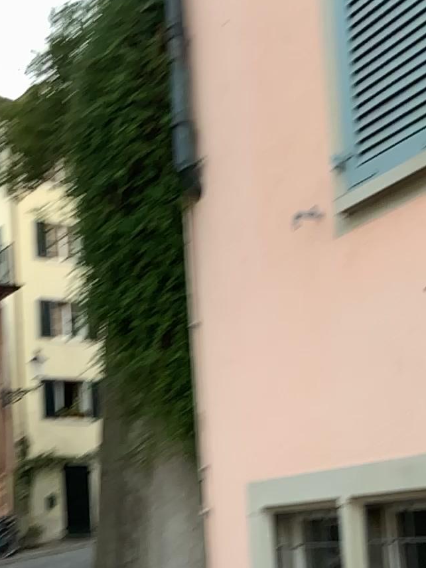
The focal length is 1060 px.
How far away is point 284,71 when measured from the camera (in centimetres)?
501

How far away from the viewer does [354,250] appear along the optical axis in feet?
14.6

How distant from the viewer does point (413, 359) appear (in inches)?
158

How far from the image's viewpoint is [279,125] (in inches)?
198

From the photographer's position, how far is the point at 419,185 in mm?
4133

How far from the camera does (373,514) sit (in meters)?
4.26
